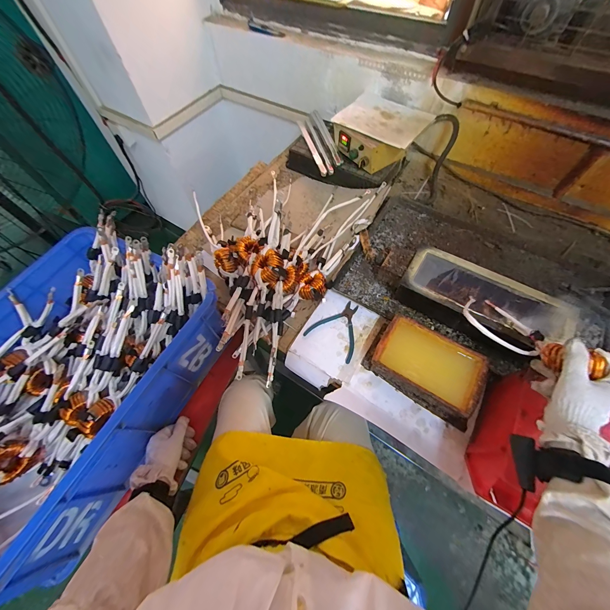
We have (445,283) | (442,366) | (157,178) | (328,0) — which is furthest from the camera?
(157,178)

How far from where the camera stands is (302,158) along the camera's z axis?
3.033ft

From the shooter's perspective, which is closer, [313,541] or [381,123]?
[313,541]

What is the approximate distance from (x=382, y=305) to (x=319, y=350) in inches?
7.66

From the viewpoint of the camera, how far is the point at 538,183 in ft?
2.712

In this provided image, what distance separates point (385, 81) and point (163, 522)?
1237 mm

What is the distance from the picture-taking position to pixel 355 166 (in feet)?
2.913

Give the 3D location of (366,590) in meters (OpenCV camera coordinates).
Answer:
(0.054, 0.249, 0.238)

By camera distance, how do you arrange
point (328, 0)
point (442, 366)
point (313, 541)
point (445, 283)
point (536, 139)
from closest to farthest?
1. point (313, 541)
2. point (442, 366)
3. point (445, 283)
4. point (536, 139)
5. point (328, 0)

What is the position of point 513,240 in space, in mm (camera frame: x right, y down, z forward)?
(586, -181, 765)

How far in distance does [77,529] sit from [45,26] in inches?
64.40

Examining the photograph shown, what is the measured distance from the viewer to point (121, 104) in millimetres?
1096

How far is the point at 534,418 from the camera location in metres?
0.423

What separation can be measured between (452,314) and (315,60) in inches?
38.02

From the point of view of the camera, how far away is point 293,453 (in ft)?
1.916

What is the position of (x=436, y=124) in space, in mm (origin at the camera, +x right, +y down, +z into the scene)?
(412, -567, 854)

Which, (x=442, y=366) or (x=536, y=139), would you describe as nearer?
(x=442, y=366)

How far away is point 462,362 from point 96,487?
2.400 feet

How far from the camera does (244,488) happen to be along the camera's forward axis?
511mm

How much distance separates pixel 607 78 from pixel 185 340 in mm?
1082

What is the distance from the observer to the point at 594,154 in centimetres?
70.6

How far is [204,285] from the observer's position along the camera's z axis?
57.1cm
